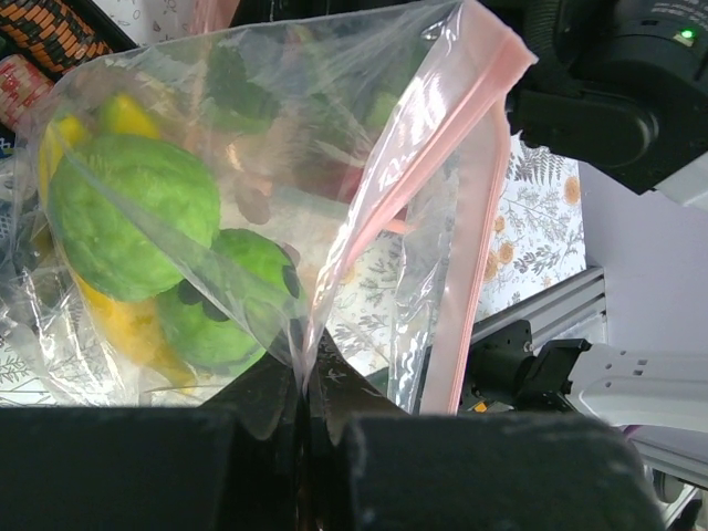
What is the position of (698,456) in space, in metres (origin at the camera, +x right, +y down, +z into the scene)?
(0.507, 0.283, 0.742)

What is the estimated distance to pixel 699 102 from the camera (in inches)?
7.69

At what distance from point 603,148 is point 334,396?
0.627 ft

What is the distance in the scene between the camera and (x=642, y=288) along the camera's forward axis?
0.749 m

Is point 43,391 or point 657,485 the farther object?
point 657,485

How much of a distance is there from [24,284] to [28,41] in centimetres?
14.7

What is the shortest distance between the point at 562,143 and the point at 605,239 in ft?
2.021

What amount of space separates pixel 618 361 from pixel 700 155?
0.289 m

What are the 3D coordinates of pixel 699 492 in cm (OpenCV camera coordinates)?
(77.2, 51.1, 112.6)

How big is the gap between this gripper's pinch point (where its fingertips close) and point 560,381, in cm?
40.7

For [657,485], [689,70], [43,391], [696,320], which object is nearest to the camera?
[689,70]

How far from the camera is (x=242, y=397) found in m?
0.084

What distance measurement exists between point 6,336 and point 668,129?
370mm

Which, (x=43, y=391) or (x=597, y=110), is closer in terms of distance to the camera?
(x=597, y=110)

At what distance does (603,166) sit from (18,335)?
1.131ft

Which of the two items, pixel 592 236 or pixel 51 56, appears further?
pixel 592 236

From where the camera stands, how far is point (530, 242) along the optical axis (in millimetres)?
658

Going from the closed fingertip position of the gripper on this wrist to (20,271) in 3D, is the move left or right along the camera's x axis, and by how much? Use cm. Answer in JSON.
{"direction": "left", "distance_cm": 18.8}

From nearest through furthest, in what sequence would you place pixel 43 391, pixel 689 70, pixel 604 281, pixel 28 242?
1. pixel 689 70
2. pixel 28 242
3. pixel 43 391
4. pixel 604 281

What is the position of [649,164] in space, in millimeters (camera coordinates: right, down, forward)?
(132, -45, 225)

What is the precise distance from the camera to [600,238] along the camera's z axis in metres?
0.769

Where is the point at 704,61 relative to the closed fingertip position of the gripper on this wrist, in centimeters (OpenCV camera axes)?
(15.1, -10.0, 4.9)

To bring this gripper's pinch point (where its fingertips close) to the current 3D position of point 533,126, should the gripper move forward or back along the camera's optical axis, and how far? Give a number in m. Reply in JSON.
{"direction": "forward", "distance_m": 0.082}

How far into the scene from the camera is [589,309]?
30.05 inches

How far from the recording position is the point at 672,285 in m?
0.717

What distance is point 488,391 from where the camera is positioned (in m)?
0.562

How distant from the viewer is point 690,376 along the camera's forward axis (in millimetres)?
391
